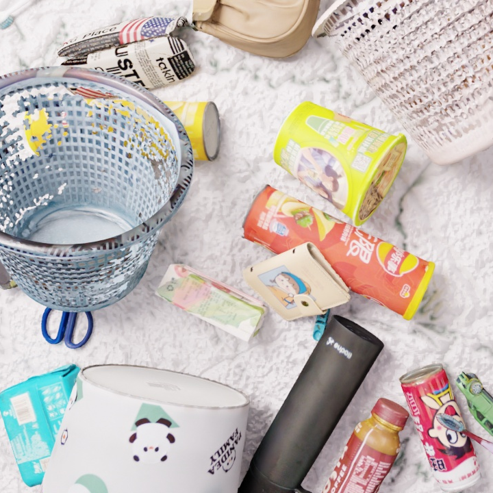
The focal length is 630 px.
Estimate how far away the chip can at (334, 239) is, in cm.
71.3
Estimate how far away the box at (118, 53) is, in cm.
74.9
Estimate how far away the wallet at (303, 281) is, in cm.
70.6
